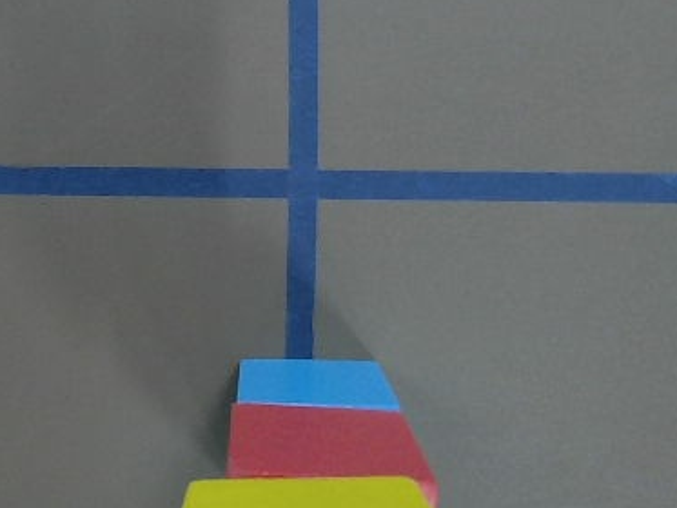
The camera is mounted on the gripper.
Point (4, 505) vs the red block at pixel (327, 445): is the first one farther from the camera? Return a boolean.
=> true
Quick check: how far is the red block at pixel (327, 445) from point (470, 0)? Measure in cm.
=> 15.5 cm
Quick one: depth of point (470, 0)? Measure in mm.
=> 284 mm
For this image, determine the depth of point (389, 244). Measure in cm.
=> 29.4 cm
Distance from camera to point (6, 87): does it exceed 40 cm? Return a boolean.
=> false
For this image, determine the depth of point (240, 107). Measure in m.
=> 0.282 m
